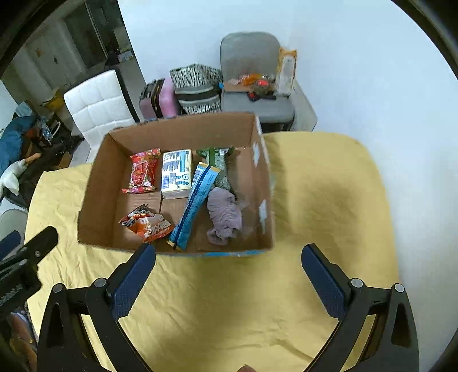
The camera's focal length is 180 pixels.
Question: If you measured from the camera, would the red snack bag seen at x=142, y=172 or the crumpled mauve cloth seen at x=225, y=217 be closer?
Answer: the crumpled mauve cloth

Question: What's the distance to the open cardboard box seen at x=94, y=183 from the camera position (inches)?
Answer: 12 in

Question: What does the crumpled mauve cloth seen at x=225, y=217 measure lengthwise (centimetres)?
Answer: 11 cm

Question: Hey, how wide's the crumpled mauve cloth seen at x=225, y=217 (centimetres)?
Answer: 6 cm

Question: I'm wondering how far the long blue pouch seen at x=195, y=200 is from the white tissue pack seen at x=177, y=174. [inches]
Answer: 3 in

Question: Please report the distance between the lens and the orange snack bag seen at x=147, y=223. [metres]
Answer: 0.34 m

